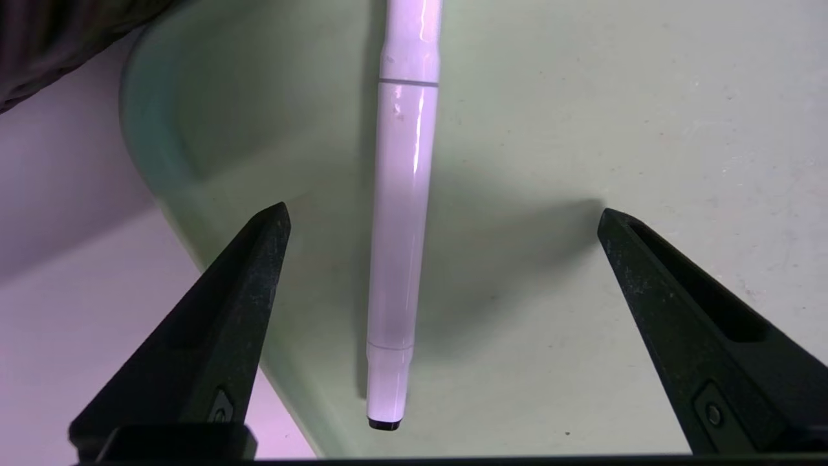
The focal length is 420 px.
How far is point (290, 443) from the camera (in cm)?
16.9
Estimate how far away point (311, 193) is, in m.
0.134
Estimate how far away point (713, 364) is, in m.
0.075
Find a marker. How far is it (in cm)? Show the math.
Pixel: (398, 226)
Endpoints: (373, 212), (426, 216)
Apparent size = sqrt((426 - 373)**2 + (216 - 212)**2) = 53 px
Actual size ~ 1.6 cm
Depth = focal length * actual size / apparent size = 420 * 1.6 / 53 = 12.7 cm
